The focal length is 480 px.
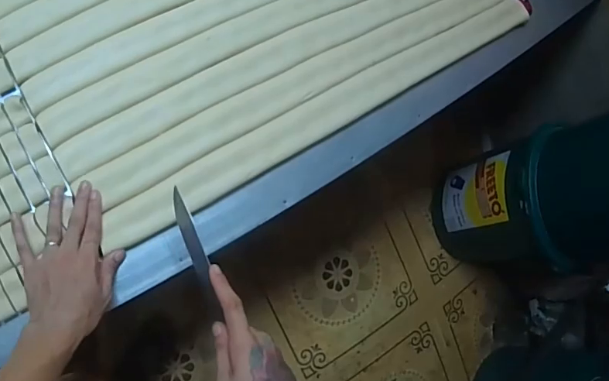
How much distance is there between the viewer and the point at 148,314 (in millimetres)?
1219

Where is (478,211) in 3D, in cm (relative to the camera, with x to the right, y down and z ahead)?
(54.7, 6.2, 140.3)

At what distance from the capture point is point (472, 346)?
1628mm

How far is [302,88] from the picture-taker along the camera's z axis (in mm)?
659

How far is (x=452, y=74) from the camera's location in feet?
2.579

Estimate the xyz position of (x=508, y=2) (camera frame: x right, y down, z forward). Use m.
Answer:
(0.446, -0.371, 0.871)

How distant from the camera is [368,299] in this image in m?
1.535

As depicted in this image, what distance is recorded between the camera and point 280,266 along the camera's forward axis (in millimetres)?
1459

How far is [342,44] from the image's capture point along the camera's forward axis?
0.694 meters

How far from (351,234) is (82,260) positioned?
45.19 inches

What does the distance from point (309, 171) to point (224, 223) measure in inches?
5.65

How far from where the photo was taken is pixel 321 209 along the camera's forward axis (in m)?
1.517

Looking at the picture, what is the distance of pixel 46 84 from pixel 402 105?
0.525 meters

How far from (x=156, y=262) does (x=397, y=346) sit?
1.189 meters

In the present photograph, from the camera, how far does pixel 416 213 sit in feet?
5.413

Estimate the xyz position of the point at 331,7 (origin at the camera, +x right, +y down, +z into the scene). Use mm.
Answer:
(54, -278, 703)
